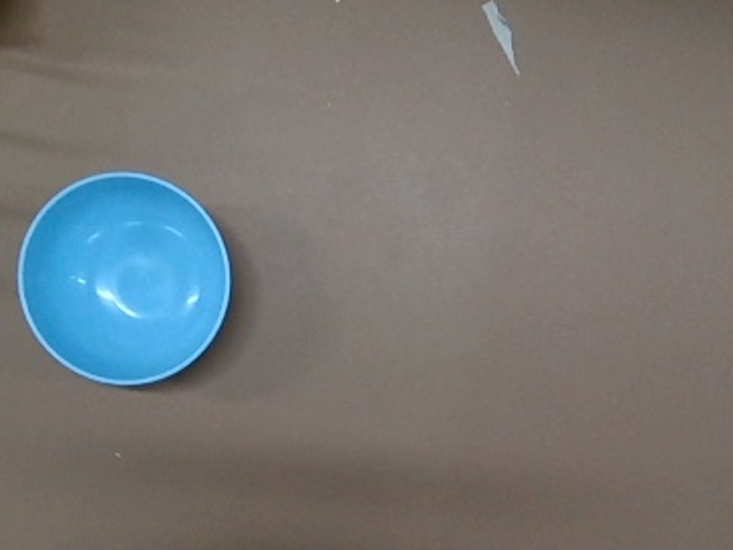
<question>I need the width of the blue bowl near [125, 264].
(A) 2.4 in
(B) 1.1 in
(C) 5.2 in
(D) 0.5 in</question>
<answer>C</answer>
